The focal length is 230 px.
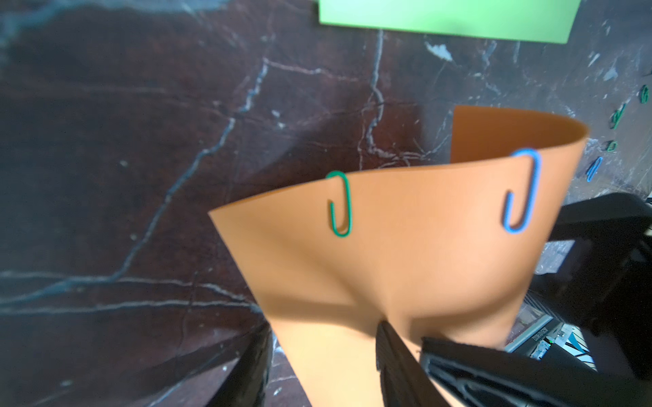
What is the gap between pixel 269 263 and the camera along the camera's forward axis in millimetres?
79

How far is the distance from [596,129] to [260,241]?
276 millimetres

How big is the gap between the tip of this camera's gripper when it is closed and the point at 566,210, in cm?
12.0

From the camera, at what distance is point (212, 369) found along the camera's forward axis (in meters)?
0.089

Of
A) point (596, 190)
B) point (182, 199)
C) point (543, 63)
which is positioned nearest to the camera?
point (182, 199)

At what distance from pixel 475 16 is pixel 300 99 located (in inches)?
3.06

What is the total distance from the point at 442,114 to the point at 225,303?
0.367 ft

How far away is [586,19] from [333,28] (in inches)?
6.25

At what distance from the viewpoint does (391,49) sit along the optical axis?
0.077 meters

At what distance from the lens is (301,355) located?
102 millimetres

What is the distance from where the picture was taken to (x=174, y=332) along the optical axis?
76 millimetres

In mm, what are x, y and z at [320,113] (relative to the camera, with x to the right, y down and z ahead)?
(-2, -27, 73)

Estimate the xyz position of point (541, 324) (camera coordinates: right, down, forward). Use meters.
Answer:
(0.364, 0.192, 0.384)

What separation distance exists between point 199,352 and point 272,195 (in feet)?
0.205

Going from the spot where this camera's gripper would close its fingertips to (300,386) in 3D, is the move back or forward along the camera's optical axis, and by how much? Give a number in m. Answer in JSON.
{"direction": "forward", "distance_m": 0.025}

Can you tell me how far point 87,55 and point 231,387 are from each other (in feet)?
0.265

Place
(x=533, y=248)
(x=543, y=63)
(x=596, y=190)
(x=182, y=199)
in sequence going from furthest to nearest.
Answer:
(x=596, y=190) → (x=543, y=63) → (x=533, y=248) → (x=182, y=199)

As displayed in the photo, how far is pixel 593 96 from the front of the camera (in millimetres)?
162

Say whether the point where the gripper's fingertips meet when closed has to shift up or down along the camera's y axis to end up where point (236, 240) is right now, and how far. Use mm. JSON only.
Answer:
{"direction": "up", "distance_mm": 39}

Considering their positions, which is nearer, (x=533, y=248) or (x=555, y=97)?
(x=533, y=248)

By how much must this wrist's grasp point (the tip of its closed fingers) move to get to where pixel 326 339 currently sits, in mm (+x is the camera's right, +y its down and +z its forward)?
(0, 5, 3)

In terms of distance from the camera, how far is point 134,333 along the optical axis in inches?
2.75

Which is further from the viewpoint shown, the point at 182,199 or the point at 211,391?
the point at 211,391

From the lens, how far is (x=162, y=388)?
0.267 feet

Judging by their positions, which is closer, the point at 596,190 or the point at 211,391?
the point at 211,391

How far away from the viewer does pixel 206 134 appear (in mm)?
60

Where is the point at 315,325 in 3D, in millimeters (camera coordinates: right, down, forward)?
(-4, 48, 94)
